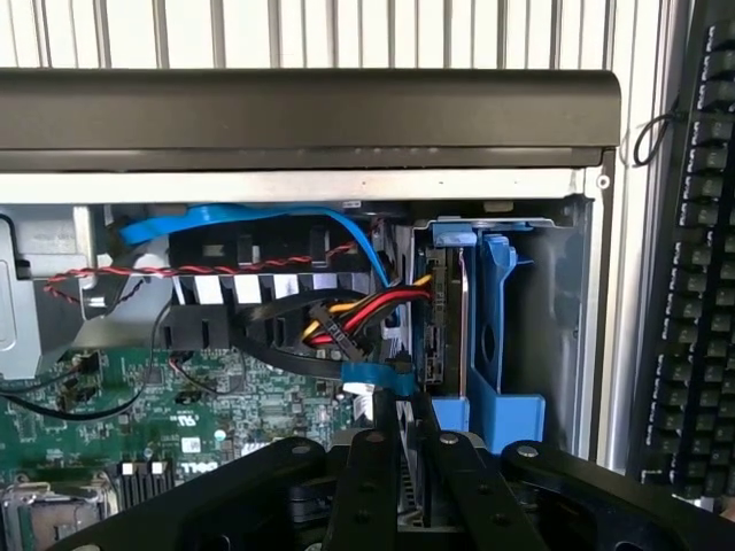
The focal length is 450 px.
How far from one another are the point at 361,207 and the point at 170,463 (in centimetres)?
26.3

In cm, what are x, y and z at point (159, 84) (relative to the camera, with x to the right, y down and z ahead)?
(-7.4, -6.9, 15.9)

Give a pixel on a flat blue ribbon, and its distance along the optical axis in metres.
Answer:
[206,216], 0.171 metres

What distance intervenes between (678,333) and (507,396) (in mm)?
213

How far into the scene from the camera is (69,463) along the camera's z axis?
1.093ft

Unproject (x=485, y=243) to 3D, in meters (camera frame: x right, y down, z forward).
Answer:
(0.056, -0.017, 0.214)

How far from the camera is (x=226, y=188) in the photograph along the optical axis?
164 mm

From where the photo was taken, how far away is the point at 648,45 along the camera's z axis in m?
0.33

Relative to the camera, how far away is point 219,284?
0.24 m

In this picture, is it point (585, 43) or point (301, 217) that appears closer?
point (301, 217)

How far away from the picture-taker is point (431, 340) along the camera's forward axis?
19.4cm

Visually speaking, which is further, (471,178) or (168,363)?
(168,363)

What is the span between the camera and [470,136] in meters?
0.16

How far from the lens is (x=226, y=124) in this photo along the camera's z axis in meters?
0.16

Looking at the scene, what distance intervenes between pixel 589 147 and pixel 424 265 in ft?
0.25

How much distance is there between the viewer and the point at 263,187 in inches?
6.48

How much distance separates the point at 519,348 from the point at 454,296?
0.07 metres

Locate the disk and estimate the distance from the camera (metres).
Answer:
[447,310], 0.191 metres

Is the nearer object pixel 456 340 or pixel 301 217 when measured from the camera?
pixel 456 340
